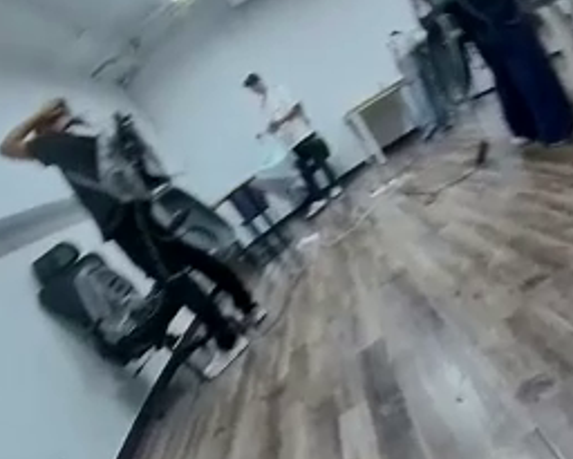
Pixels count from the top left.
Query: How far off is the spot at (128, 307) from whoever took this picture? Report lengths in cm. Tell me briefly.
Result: From the lens, the spot at (128, 307) is about 190 centimetres away.
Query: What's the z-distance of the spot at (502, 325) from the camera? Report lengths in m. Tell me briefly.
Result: The range from the camera to the spot at (502, 325) is 0.65 metres.
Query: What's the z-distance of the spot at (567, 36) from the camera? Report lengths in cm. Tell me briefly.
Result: Measured from the camera, the spot at (567, 36) is 201 centimetres away.
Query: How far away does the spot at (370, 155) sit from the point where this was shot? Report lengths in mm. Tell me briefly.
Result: In camera coordinates, the spot at (370, 155) has a depth of 4885 millimetres.
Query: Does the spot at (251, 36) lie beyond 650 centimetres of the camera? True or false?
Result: false
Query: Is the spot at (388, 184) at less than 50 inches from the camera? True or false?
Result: false
